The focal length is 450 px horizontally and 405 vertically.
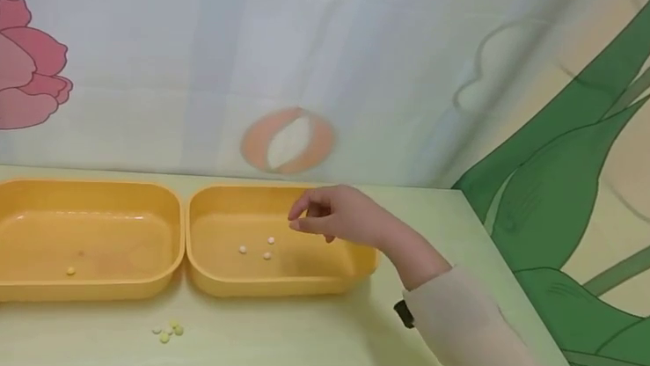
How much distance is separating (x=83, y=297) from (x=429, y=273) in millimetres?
377

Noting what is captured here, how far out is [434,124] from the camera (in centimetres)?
71.1

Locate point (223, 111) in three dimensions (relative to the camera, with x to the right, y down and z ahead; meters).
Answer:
(-0.142, -0.111, 0.618)

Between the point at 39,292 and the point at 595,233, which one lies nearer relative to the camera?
the point at 39,292

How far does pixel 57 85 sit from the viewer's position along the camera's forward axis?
51.5 centimetres

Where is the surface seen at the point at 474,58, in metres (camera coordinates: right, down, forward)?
(0.195, -0.184, 0.626)

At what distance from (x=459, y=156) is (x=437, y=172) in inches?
1.88

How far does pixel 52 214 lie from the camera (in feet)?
1.761

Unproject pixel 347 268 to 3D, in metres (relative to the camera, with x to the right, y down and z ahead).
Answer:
(0.027, 0.124, 0.624)

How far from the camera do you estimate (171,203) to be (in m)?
0.601

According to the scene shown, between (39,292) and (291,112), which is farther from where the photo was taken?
(291,112)

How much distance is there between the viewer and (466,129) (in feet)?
2.384

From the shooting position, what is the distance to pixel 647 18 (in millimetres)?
528

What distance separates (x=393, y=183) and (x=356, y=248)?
198mm

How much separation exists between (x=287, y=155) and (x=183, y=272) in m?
0.255

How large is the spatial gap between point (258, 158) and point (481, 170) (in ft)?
1.194

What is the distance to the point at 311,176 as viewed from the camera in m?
0.755

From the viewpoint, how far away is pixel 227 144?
66.5 centimetres

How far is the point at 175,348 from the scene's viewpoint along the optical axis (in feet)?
1.627

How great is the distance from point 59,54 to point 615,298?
70.2 centimetres
